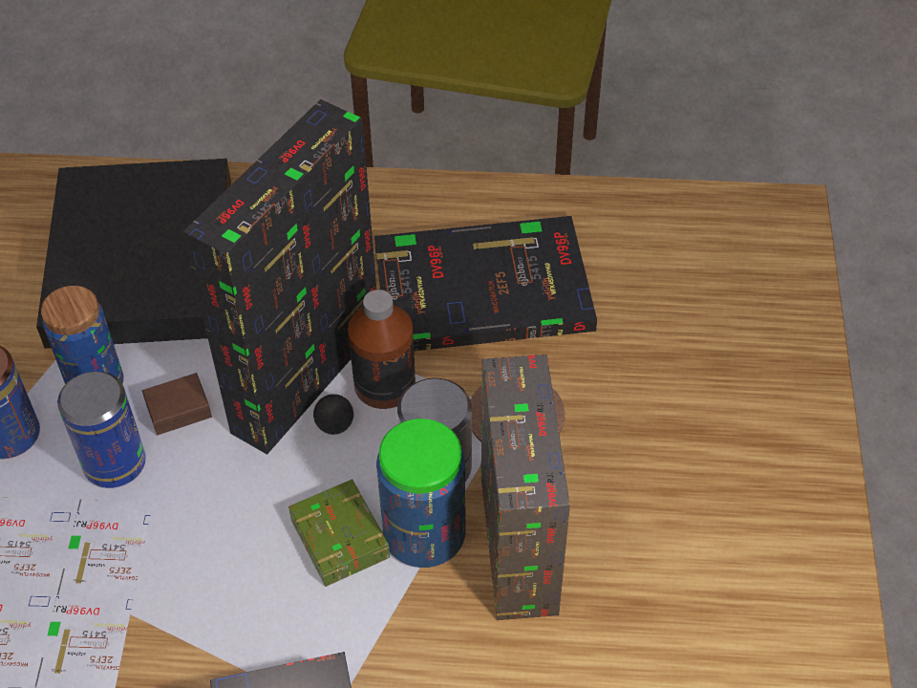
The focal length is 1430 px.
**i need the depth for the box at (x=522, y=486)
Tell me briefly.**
Roughly 1.24 m.

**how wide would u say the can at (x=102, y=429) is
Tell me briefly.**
The can at (x=102, y=429): about 0.06 m.

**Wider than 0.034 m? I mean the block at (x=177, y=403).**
Yep.

